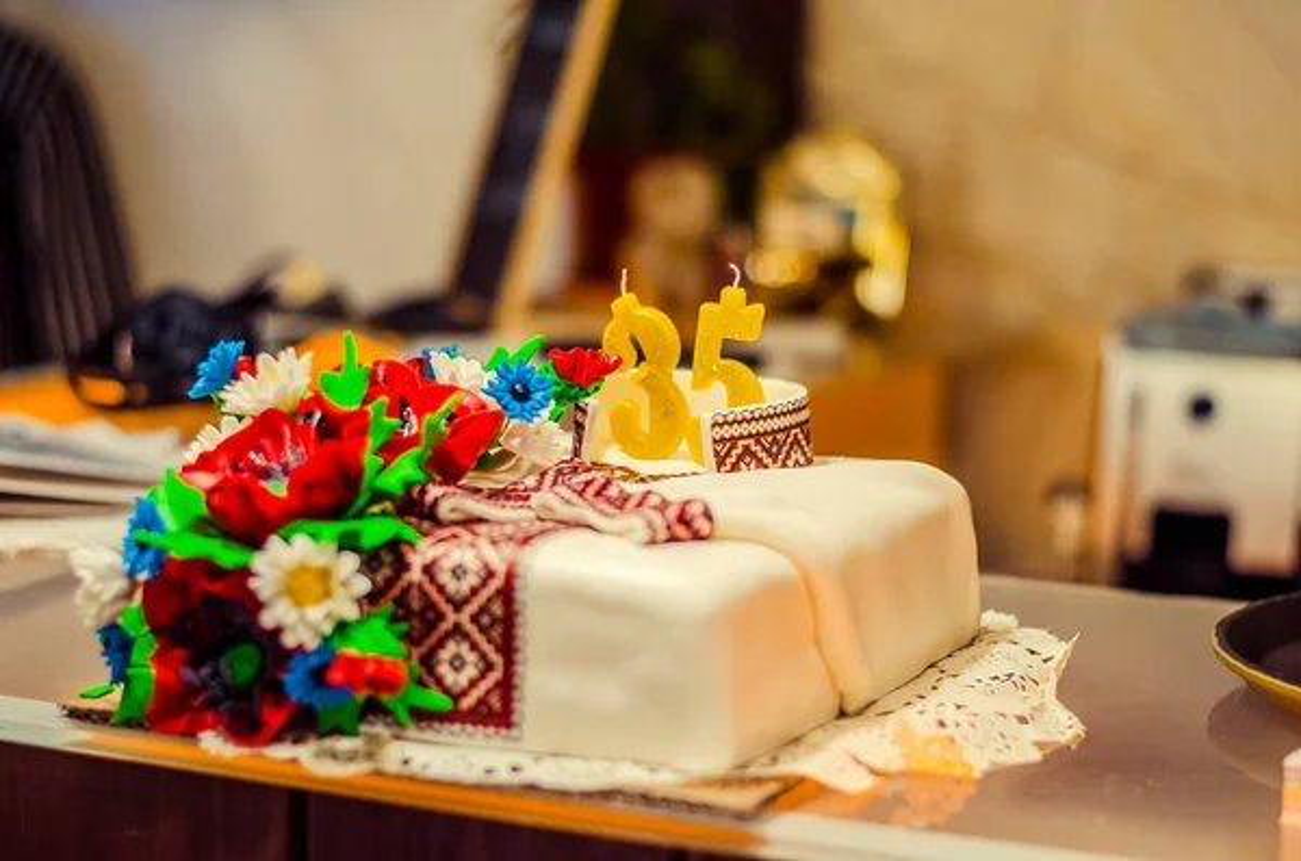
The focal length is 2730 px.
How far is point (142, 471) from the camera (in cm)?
147.8
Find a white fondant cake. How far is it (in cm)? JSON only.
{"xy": [525, 564], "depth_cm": 100.5}
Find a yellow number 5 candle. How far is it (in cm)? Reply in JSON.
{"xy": [712, 358], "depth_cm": 116.2}
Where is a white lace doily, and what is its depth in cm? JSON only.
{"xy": [838, 755], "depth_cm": 101.1}
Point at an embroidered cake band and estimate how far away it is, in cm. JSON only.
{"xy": [718, 428], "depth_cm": 112.3}
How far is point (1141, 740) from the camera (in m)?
1.064
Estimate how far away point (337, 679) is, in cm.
99.5
